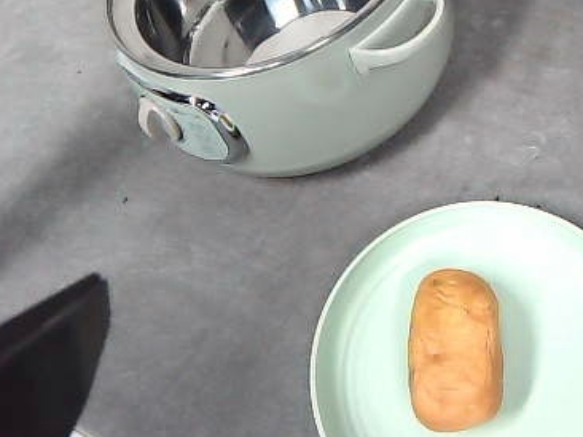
If you covered the half of the photo that doesn't show the potato, which half would stay visible, right or left?
1: right 2: left
=> 1
If we cropped this photo down to only its right half, would the potato still be in it?
1: yes 2: no
=> 1
